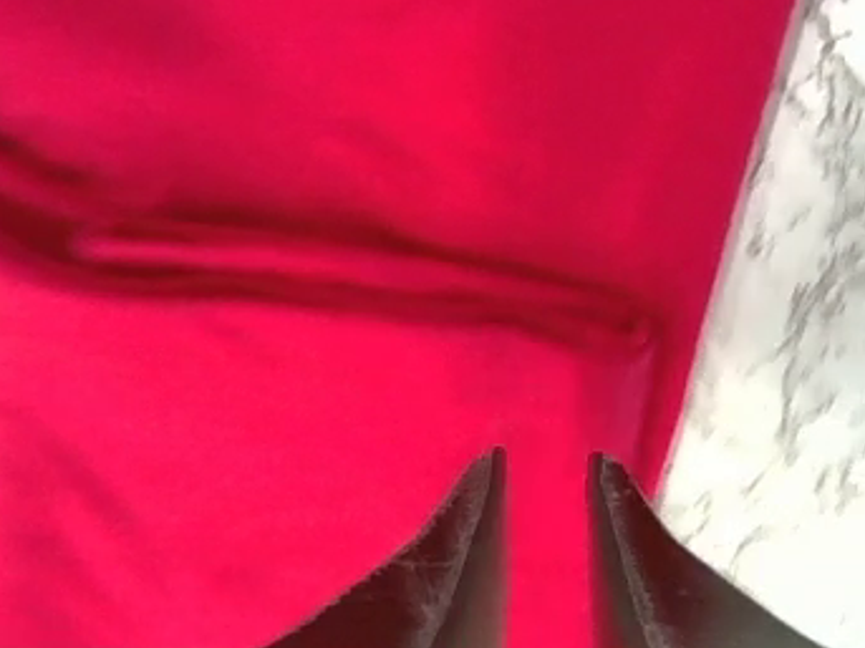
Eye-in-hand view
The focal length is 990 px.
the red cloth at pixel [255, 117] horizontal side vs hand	left
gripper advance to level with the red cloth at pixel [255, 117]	0.066 meters
